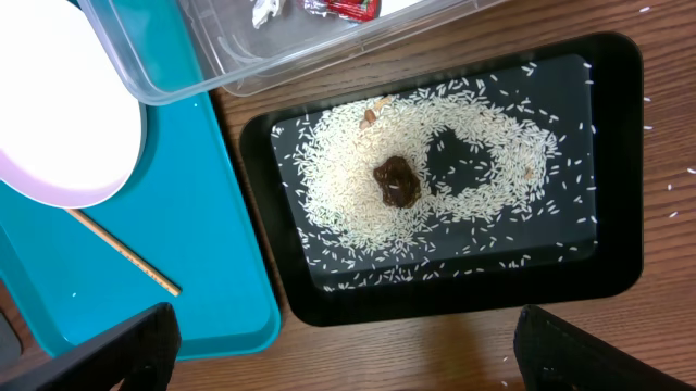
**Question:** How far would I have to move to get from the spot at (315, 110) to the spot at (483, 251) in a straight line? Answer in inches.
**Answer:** 7.3 in.

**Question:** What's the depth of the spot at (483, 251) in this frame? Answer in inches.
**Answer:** 11.9 in.

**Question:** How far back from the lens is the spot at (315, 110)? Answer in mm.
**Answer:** 285 mm.

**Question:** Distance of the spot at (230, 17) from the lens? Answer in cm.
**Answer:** 27.2 cm.

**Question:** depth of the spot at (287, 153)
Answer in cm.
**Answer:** 30.0 cm.

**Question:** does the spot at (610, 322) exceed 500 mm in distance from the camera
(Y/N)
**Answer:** N.

